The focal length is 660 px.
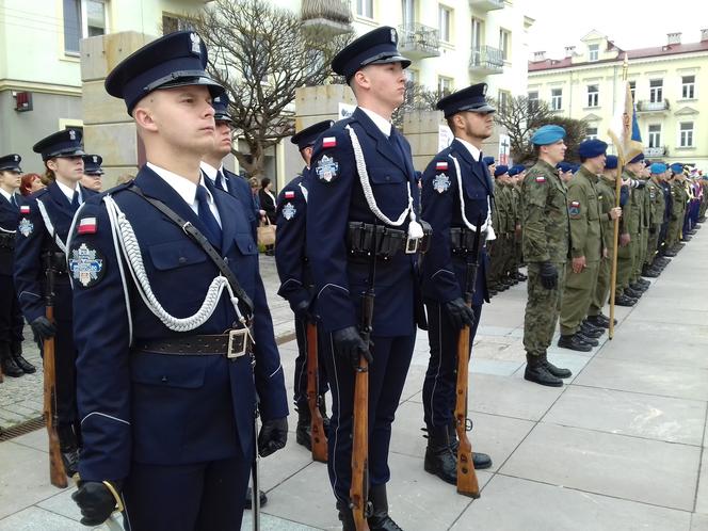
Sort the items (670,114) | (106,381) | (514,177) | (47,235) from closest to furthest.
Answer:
(106,381)
(47,235)
(514,177)
(670,114)

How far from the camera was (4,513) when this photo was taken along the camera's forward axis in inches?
139

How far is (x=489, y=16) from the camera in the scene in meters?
33.4

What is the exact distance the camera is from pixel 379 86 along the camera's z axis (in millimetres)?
3080

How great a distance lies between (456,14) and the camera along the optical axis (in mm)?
30828

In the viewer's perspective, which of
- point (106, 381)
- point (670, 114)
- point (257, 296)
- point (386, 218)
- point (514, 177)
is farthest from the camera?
point (670, 114)

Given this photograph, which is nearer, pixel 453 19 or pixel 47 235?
pixel 47 235

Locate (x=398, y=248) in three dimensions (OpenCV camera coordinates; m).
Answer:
(0.20, -0.08, 3.01)

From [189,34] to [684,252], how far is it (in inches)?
658

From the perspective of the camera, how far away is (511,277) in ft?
37.4

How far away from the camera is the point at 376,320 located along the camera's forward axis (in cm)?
302

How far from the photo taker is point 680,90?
178 ft

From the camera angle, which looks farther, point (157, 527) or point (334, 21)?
point (334, 21)

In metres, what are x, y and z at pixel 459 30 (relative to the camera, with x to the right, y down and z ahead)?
(4.96, -11.10, 31.09)

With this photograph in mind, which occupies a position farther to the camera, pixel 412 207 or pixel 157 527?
pixel 412 207

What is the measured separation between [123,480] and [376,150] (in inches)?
70.1

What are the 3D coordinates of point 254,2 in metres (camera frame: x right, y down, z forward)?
(-2.21, -5.82, 14.60)

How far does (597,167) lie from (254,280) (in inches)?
225

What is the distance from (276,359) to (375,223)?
93cm

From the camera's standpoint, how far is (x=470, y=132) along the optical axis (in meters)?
4.02

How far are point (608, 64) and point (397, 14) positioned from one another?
3601 centimetres

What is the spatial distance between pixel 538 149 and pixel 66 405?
171 inches

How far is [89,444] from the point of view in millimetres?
1838
